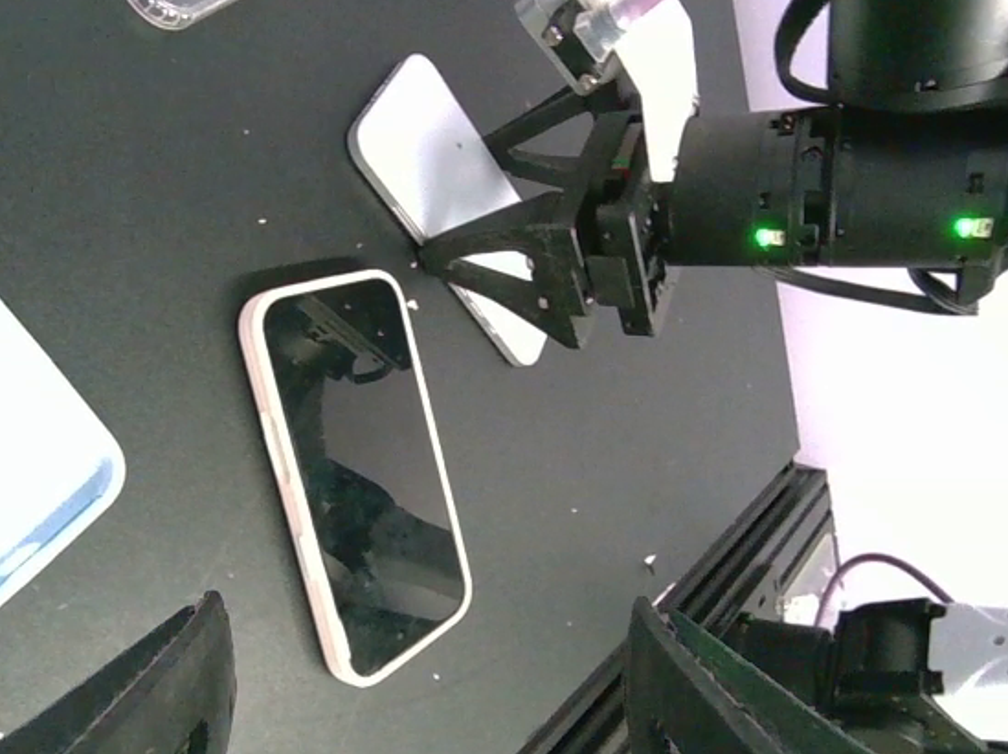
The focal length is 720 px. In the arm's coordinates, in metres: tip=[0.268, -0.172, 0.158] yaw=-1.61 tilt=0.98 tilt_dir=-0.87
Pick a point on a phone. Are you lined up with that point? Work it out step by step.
Phone: at (331, 353)
Where the gripper would land if lowered vertically: (44, 569)
Error right in the picture ≈ 0.093 m
Error up in the picture ≈ 0.074 m
Picture right, in the arm's axes = (cos(yaw), sin(yaw)) = (cos(-1.61), sin(-1.61)) = (-0.039, -0.999)
Picture up, in the arm's axes = (-sin(yaw), cos(yaw)) = (0.999, -0.039)
Move = error right · picture right + error up · picture up = 0.093 · (-0.039, -0.999) + 0.074 · (0.999, -0.039) = (0.070, -0.096) m
Goal = tip + move = (0.268, -0.172) + (0.070, -0.096) = (0.338, -0.268) m
Length of the move = √(0.070² + (-0.096)²) = 0.119 m
Lined up (within 0.02 m)? 0.119 ≥ 0.02, so no
